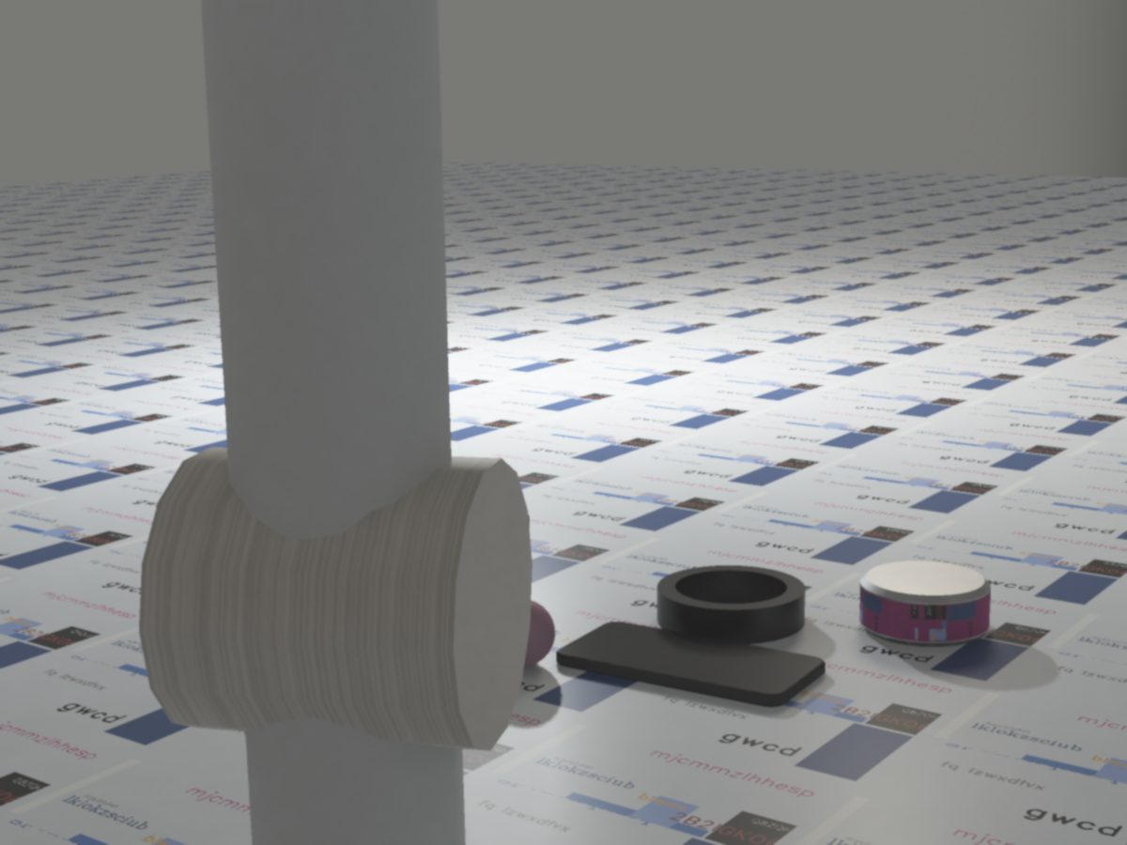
Q1. Range to the point at column 611, row 730?
Options: 23.4 cm | 47.4 cm | 95.9 cm | 11.5 cm
A1. 95.9 cm

Q2. Which of the two, the point at column 941, row 260 or the phone near column 692, row 663, is further from the camera?
Options: the point at column 941, row 260 | the phone near column 692, row 663
A2. the point at column 941, row 260

Q3. depth from camera for the can near column 924, row 604
Options: 50.1 cm | 107.8 cm
A3. 107.8 cm

